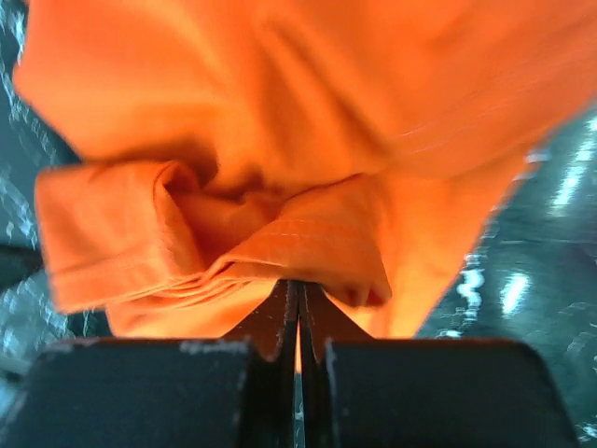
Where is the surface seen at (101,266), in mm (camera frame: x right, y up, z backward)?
(-83, -16, -150)

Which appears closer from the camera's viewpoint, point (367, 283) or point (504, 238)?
point (367, 283)

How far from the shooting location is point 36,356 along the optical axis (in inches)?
17.42

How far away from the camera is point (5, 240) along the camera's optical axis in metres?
0.279

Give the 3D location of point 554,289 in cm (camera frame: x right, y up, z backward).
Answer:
(11.4, -2.8, -16.4)

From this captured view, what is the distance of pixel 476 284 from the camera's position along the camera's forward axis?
0.174m

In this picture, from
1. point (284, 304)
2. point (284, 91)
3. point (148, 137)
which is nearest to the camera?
point (284, 304)

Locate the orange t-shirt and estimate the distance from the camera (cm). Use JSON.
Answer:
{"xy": [280, 112], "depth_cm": 12.8}

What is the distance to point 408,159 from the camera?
0.423ft

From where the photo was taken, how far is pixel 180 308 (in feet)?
0.532

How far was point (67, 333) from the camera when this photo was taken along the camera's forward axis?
14.38 inches

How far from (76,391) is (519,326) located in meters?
0.204

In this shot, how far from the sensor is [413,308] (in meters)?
0.182

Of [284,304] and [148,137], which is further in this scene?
[148,137]

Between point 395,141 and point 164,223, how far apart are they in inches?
3.54

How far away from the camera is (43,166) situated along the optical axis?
0.688 feet

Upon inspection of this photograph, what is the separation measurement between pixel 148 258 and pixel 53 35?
0.284ft

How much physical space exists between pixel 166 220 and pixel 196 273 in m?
0.023
